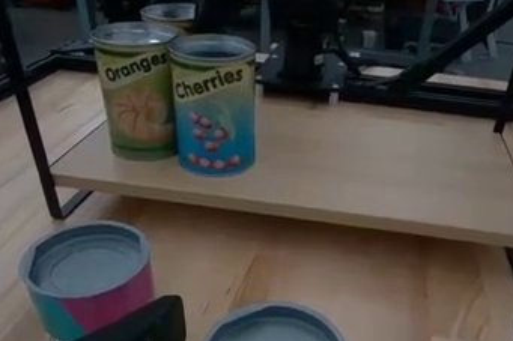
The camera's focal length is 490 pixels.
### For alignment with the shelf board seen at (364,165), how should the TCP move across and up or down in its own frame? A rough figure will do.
Right 3 cm; down 3 cm.

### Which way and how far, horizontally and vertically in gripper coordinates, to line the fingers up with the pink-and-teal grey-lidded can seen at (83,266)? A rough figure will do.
Left 14 cm; down 5 cm.

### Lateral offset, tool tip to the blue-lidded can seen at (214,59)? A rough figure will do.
Left 9 cm.

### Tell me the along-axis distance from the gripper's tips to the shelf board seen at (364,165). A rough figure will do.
34 cm.

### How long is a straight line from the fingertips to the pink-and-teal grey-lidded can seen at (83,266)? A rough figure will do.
20 cm.

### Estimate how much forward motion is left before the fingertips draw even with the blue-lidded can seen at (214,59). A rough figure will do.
28 cm.

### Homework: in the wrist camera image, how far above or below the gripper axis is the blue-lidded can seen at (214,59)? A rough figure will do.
Up 6 cm.

